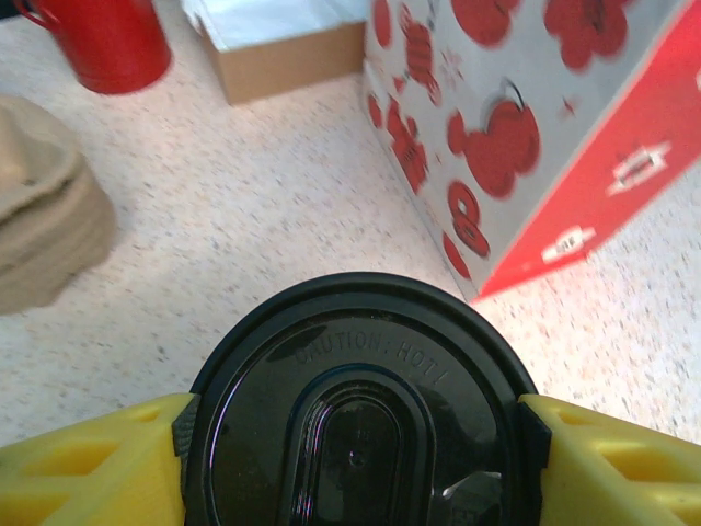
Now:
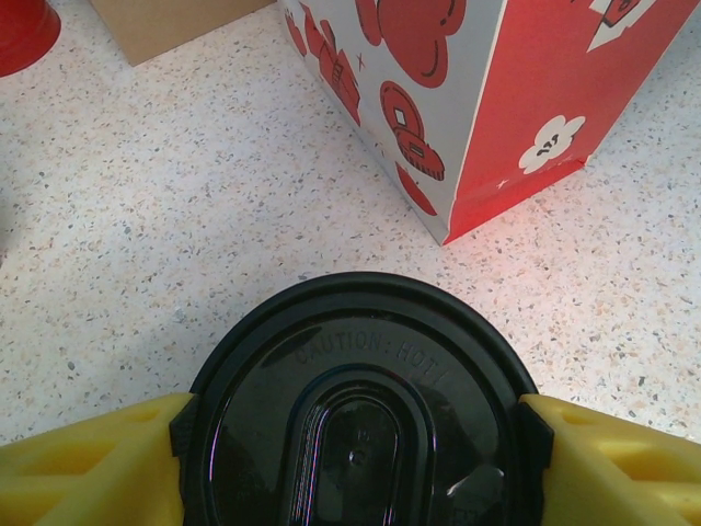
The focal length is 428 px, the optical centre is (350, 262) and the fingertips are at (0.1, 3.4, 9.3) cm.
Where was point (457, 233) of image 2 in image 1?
[483, 296]
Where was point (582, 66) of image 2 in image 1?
[600, 204]
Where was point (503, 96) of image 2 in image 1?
[546, 218]
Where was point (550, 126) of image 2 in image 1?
[570, 235]
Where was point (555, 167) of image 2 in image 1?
[566, 258]
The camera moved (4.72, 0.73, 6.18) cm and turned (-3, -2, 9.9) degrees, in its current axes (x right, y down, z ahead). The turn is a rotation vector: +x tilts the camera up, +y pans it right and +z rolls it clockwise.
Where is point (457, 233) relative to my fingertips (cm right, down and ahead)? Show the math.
In image 1: (483, 296)
Lens distortion: small
Without the rotation = (483, 296) rotated by (3, 2, -9.9) degrees = (501, 249)
Parallax in x = 501 - 457 = 44 px
Pixels from centre = 501 - 350 = 151 px
Depth = (focal length * move right - pixels from centre * move ahead) / parallax = (428 * 4.72 - 151 * 6.18) / 44 = (2020.16 - 933.18) / 44 = 1086.98 / 44 = 24.7 cm
Right of the camera = (x - centre x) * depth / focal length = (457 - 350) * 24.7 / 428 = 6.2 cm
Down from the camera = (y - centre y) * depth / focal length = (233 - 262) * 24.7 / 428 = -1.7 cm
From the fingertips = (right, down, depth) - fingertips = (6.2, -1.7, 24.7) - (0.1, 3.4, 9.3) = (6.1, -5.1, 15.4) cm
Between the fingers? no
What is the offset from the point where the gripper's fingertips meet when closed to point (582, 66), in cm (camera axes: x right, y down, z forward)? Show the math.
In image 1: (600, 204)
Lens distortion: small
Without the rotation = (600, 204) rotated by (3, 2, -9.9) degrees = (607, 135)
Parallax in y = 135 - 66 = 69 px
Pixels from centre = 135 - 262 = -127 px
Depth = (focal length * move down - pixels from centre * move ahead) / parallax = (428 * 0.73 - (-127) * 6.18) / 69 = (312.44 - (-784.86)) / 69 = 1097.3 / 69 = 15.9 cm
Right of the camera = (x - centre x) * depth / focal length = (582 - 350) * 15.9 / 428 = 8.6 cm
Down from the camera = (y - centre y) * depth / focal length = (66 - 262) * 15.9 / 428 = -7.3 cm
From the fingertips = (right, down, depth) - fingertips = (8.6, -7.3, 15.9) - (0.1, 3.4, 9.3) = (8.5, -10.7, 6.6) cm
Between the fingers? no
